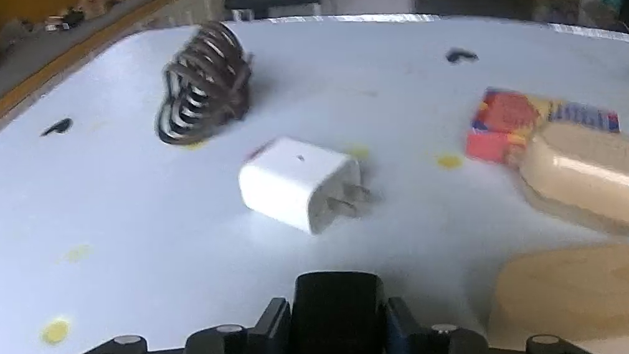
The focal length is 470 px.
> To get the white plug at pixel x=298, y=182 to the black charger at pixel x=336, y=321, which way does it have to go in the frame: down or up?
down
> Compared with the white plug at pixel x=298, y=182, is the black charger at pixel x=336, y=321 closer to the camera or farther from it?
closer
